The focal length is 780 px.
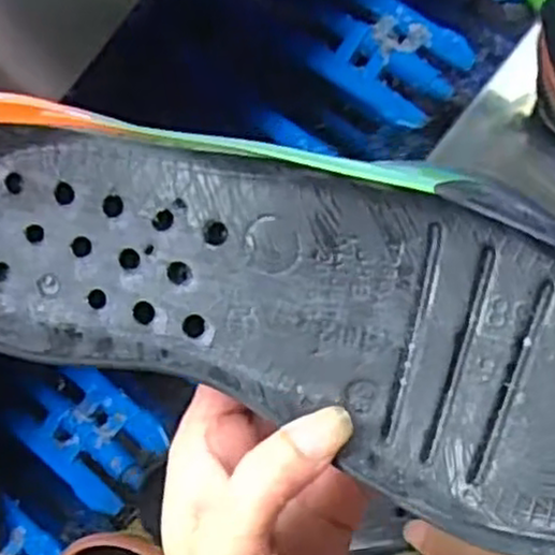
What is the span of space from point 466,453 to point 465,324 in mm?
41

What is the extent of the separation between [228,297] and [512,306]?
0.092m

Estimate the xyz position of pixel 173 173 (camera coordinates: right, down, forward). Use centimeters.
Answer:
(-3.3, -3.2, 26.2)

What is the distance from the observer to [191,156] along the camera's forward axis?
26.0 centimetres

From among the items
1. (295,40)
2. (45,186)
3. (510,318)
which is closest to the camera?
(510,318)

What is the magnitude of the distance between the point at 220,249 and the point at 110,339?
0.159ft

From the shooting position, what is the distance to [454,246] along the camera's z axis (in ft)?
0.806

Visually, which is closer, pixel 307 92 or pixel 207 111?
pixel 207 111

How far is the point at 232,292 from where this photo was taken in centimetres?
26.2

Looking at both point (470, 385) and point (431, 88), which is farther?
point (431, 88)

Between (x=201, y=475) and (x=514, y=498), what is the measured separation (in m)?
0.103

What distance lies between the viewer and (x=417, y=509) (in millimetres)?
231

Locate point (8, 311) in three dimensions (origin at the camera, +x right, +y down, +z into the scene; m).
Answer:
(-0.092, 0.013, 0.277)

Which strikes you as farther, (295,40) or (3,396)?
(295,40)

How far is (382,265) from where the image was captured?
0.253 m

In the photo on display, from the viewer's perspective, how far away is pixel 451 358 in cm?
24.8

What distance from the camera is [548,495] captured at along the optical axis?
22.6 centimetres

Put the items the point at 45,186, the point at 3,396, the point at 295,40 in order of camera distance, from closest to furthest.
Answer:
1. the point at 45,186
2. the point at 3,396
3. the point at 295,40

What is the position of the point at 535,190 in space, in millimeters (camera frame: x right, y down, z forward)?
(213, -70, 646)

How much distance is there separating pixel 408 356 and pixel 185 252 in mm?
81

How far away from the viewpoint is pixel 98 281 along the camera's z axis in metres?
0.273

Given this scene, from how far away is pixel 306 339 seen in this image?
0.258 m
